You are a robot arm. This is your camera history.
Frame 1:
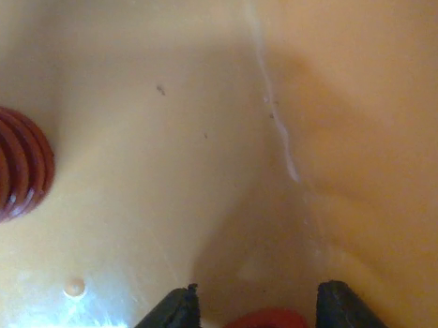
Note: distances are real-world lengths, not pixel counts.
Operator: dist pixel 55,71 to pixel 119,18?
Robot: My estimate is 2.1cm.
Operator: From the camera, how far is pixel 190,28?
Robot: Approximately 9.4cm.
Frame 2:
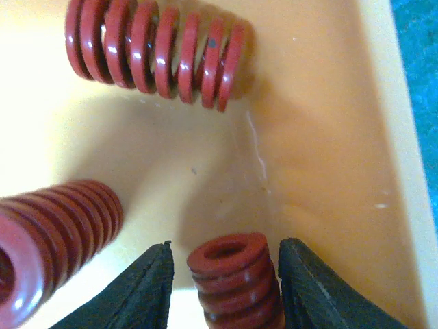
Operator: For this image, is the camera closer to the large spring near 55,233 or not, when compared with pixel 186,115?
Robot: yes
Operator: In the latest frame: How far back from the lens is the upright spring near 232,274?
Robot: Around 7.9cm.
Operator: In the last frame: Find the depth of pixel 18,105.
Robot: Close to 10.0cm.
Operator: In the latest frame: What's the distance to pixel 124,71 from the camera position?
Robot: Looks like 8.1cm.
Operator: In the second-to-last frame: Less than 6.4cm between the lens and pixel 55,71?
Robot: no
